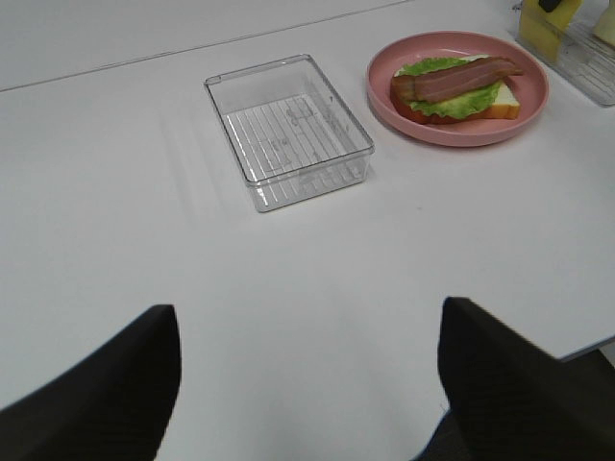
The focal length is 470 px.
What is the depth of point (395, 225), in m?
0.459
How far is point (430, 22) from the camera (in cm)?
71.2
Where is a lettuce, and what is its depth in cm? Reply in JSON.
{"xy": [471, 103], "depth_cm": 53.7}
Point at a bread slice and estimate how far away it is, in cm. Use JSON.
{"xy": [504, 108], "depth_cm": 53.8}
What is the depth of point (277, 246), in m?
0.448
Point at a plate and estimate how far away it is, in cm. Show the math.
Location: (530, 86)
Endpoints: (367, 83), (547, 95)
Span in the image = √((547 − 367)² + (95 − 83)²) = 180 px
Actual span ≈ 20.4 cm
Distance = focal length × actual span ÷ span in the image = 470 × 20.4 ÷ 180 = 53.3 cm
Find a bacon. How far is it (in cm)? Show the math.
Location: (440, 85)
Endpoints: (395, 93), (518, 67)
Span in the image = √((518 − 395)² + (93 − 67)²) = 126 px
Actual span ≈ 15.0 cm
Distance = focal length × actual span ÷ span in the image = 470 × 15.0 ÷ 126 = 56.0 cm
